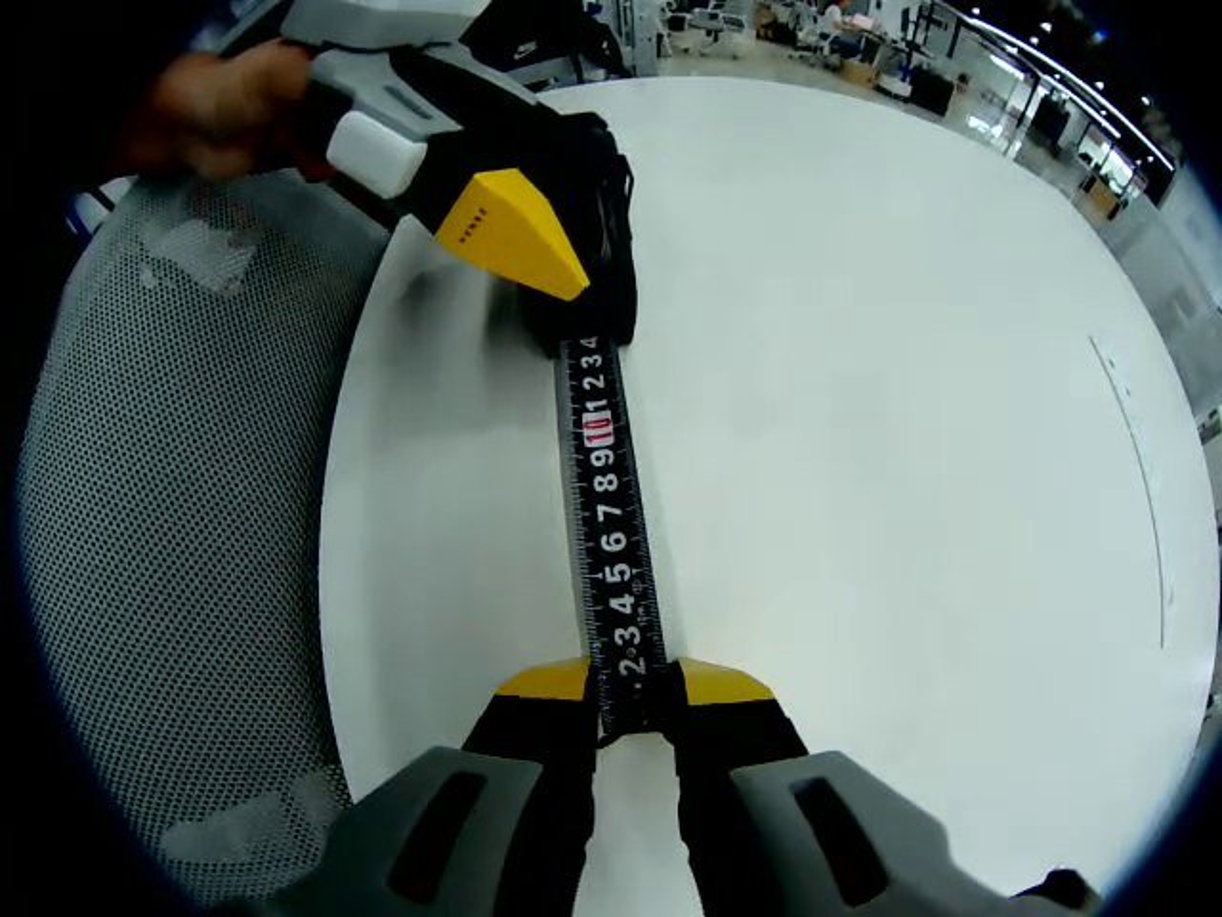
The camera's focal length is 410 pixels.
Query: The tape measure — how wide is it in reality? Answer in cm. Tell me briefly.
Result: About 2.5cm, judging by the image.
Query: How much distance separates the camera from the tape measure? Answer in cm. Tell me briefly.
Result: 12.9cm or so.
